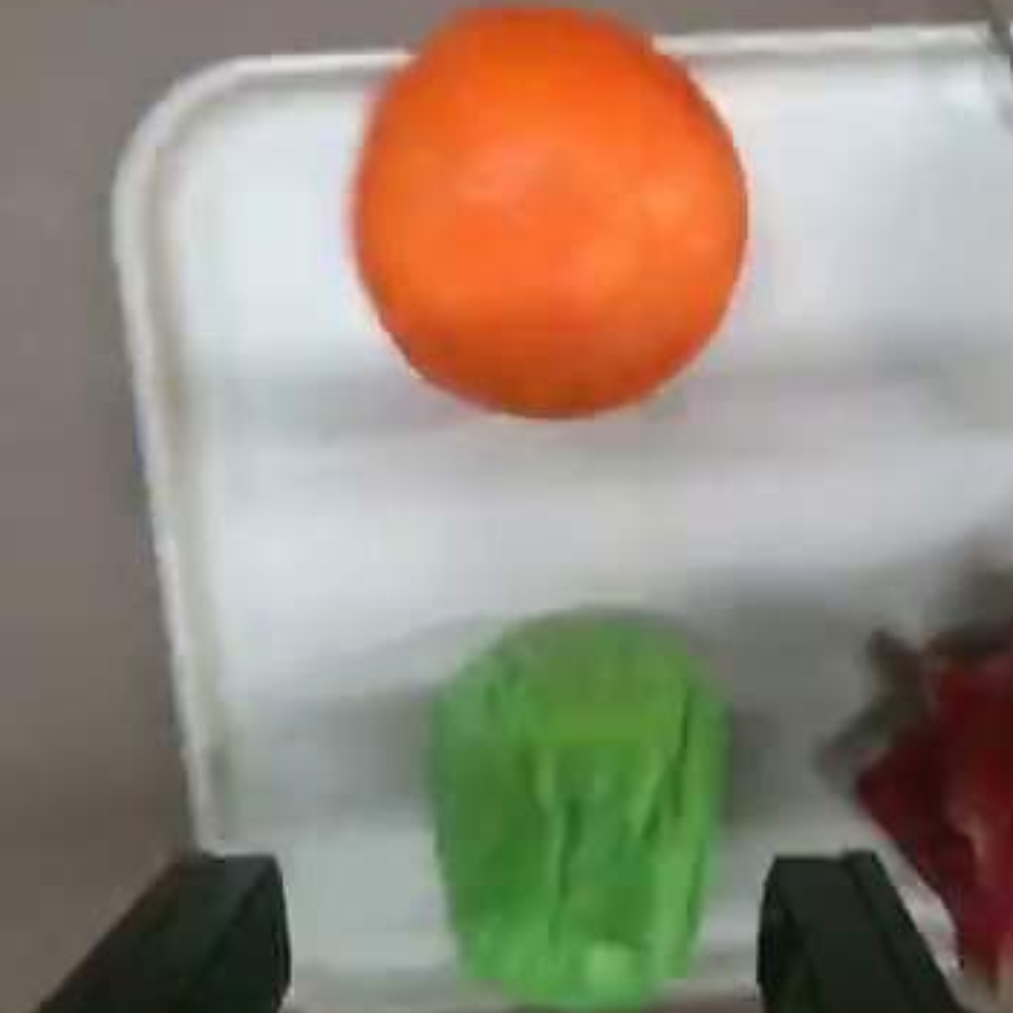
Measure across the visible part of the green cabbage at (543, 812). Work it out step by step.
Real span ≈ 5.7 cm
Endpoints: (434, 812), (722, 812)
Apparent span = 722 - 434 = 288 px
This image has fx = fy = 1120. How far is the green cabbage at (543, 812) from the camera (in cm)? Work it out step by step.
Distance = focal length · real span / apparent span = 1120 · 5.7 / 288 = 22.2 cm
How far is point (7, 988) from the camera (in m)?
0.272
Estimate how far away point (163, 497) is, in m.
0.243
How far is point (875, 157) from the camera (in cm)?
25.0
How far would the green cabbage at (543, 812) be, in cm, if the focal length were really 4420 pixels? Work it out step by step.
Distance = focal length · real span / apparent span = 4420 · 5.7 / 288 = 87.5 cm
